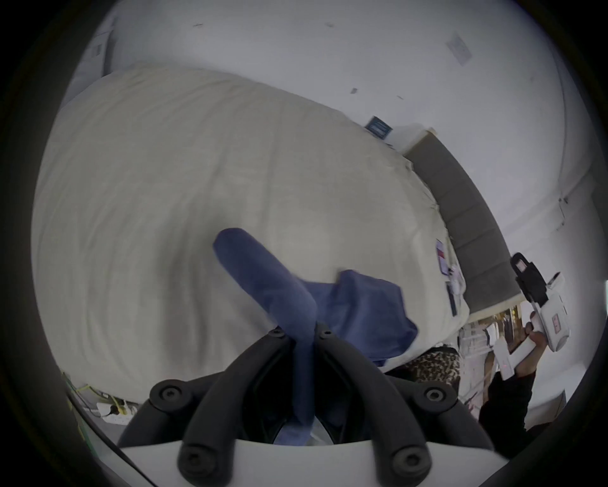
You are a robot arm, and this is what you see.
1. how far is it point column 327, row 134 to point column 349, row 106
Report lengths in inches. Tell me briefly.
About 21in.
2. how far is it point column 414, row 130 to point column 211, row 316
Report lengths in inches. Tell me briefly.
About 59in.
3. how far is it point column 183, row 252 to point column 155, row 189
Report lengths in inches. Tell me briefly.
About 5in.
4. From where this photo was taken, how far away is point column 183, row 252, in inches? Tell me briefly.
Point column 183, row 252 sits about 8in away.
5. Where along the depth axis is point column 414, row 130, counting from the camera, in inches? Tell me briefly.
38in, roughly.
